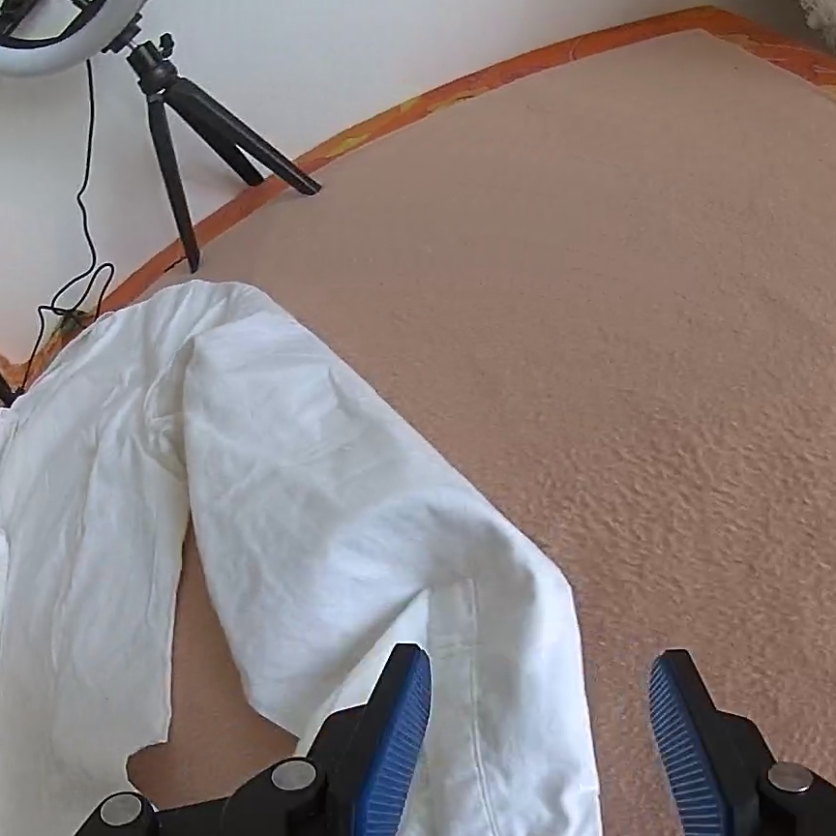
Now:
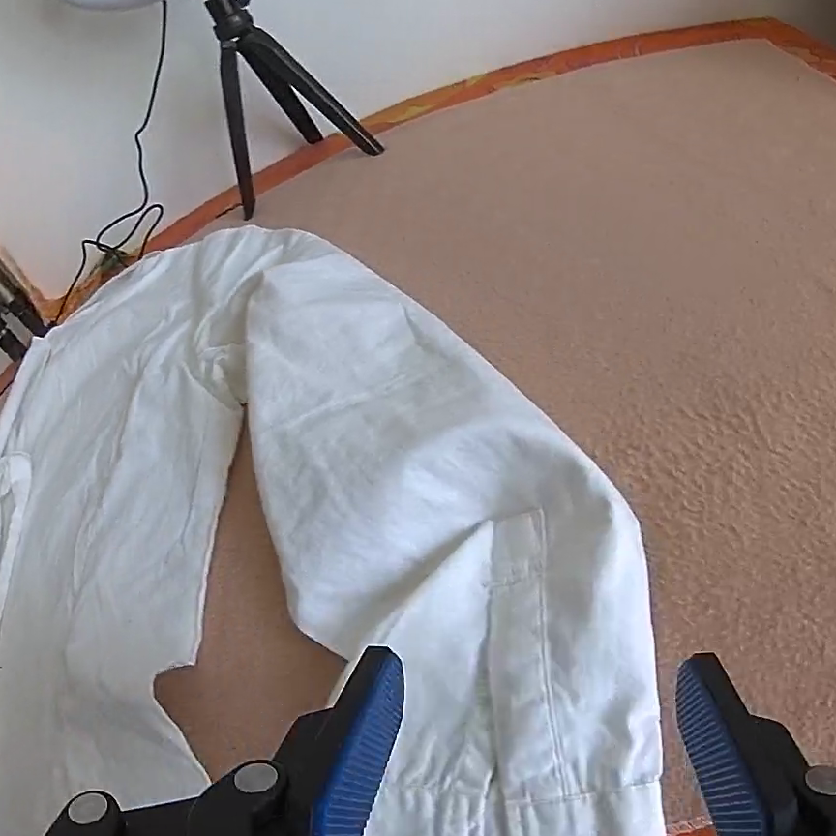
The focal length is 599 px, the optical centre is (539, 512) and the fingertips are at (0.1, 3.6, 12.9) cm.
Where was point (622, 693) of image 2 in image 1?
[556, 771]
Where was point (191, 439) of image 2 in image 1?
[146, 514]
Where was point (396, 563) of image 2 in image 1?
[336, 642]
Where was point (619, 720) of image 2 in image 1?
[554, 797]
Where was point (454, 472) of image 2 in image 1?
[379, 548]
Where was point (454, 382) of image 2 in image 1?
[373, 450]
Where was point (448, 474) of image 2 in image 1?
[373, 551]
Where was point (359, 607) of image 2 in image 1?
[305, 687]
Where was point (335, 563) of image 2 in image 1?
[278, 647]
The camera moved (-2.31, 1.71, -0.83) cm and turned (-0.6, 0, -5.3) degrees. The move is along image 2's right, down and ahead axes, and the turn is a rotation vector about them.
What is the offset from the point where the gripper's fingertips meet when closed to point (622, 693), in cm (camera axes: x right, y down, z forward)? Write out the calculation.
In image 1: (556, 771)
Lens distortion: noticeable, but triangulation still works here
Without the rotation = (556, 771) rotated by (0.6, 0, 5.3) degrees = (532, 764)
Parallax in x = 532 − 622 = -90 px
Pixels from centre = 532 − 539 = -7 px
Depth = (focal length × move right − pixels from centre × move ahead) ÷ parallax = (599 × (-2.31) − (-7) × (-0.83)) ÷ (-90) = (-1383.69 − 5.81) ÷ (-90) = -1389.5 ÷ (-90) = 15.4 cm
Right of the camera ≈ 2.2 cm
Down from the camera ≈ 4.8 cm
Offset = (right, down, depth) − fingertips = (2.2, 4.8, 15.4) − (0.1, 3.6, 12.9) = (2.1, 1.2, 2.5) cm
Between the fingers? no
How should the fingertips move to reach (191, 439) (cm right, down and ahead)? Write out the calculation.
In image 1: (146, 514)
Lens distortion: too large to triangulate
Estimated depth ≈ 26.7 cm
Right of the camera ≈ -17.8 cm
Down from the camera ≈ -3.7 cm
Offset = (right, down, depth) − fingertips = (-17.8, -3.7, 26.7) − (0.1, 3.6, 12.9) = (-17.9, -7.3, 13.8) cm
Between the fingers? no
